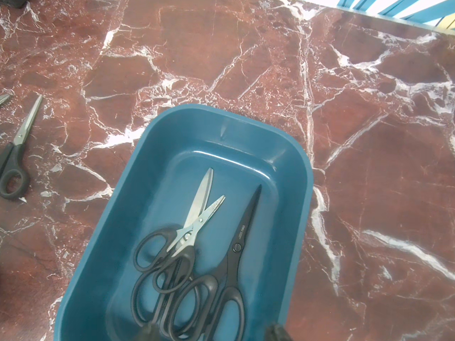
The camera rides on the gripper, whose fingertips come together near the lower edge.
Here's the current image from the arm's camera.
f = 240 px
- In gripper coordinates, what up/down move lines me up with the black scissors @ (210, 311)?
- down by 105 millimetres
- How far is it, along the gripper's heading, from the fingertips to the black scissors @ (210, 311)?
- roughly 99 millimetres
